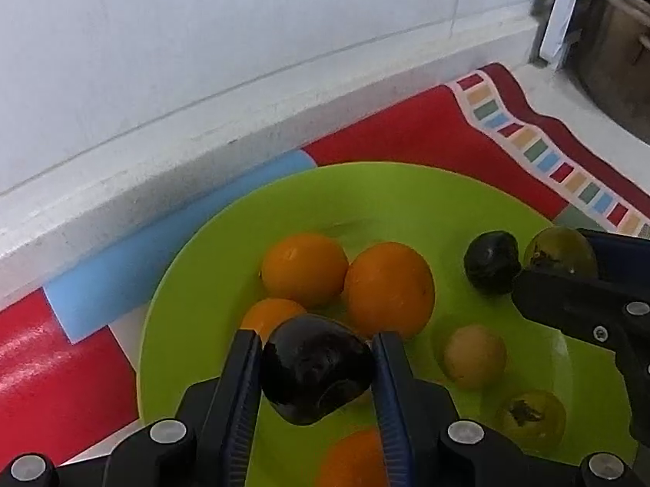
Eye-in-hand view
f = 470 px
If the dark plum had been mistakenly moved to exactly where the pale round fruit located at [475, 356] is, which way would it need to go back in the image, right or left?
left
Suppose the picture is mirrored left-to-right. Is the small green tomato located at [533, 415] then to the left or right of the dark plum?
left
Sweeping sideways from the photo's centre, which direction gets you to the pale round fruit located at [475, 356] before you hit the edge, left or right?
right
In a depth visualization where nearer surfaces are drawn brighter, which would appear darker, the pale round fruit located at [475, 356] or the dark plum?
the pale round fruit
